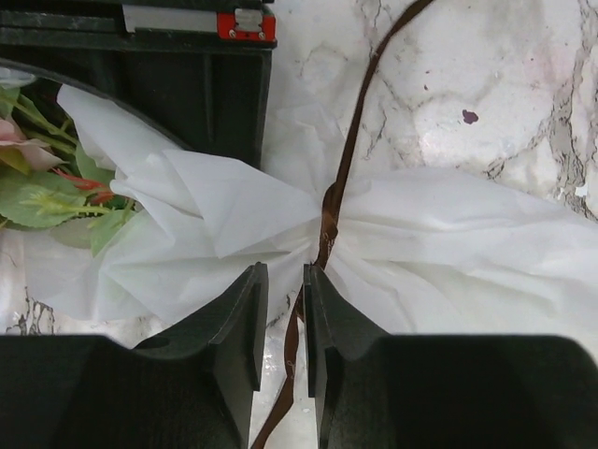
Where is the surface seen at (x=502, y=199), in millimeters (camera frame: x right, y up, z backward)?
(92, 13, -167)

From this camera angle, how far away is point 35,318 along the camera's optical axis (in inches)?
8.23

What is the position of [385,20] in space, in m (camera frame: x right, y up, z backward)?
(0.048, 0.120, -0.209)

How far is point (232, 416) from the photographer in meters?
0.087

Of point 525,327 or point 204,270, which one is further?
point 525,327

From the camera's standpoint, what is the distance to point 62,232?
173mm

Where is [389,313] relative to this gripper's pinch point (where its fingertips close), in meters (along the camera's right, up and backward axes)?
(0.045, -0.018, -0.012)

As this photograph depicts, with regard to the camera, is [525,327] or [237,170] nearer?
[237,170]

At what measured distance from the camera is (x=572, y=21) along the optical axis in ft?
0.683

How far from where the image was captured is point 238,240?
0.141 m

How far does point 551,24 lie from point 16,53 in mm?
262

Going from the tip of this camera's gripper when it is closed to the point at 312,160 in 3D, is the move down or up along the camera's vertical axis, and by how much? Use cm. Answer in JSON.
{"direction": "up", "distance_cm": 5.5}

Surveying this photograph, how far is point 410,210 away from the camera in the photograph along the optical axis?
0.516 ft

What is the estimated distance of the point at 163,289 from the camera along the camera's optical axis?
0.162 meters

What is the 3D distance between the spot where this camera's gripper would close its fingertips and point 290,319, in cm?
6.6

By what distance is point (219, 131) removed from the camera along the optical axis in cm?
16.3

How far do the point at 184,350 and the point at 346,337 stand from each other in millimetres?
33

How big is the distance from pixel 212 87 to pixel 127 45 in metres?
0.034

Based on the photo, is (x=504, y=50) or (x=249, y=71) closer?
(x=249, y=71)

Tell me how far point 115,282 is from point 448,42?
0.714ft

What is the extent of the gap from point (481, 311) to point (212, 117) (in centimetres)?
15.8

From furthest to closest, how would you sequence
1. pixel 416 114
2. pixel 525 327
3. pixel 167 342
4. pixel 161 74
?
pixel 416 114 > pixel 525 327 > pixel 161 74 > pixel 167 342

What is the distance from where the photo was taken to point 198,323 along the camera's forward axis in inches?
3.42

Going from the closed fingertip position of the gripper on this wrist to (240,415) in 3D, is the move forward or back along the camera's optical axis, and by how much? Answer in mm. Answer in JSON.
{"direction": "back", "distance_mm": 50}

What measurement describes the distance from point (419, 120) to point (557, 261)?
0.101 metres

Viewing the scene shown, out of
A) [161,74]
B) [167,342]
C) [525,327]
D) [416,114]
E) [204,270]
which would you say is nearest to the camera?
[167,342]

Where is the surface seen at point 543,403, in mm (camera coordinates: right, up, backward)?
(20, -14, -30)
